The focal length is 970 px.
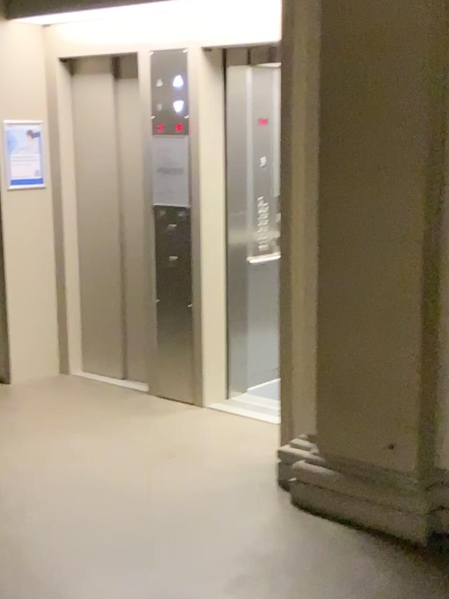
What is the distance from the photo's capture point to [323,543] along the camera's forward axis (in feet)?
13.2

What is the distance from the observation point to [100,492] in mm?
4600

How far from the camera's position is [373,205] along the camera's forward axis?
159 inches

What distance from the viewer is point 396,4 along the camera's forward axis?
384 cm

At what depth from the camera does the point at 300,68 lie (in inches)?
170

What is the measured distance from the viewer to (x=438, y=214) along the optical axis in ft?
12.8

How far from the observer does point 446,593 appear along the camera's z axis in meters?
3.56

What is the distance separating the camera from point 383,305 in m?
4.08

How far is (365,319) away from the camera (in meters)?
4.15
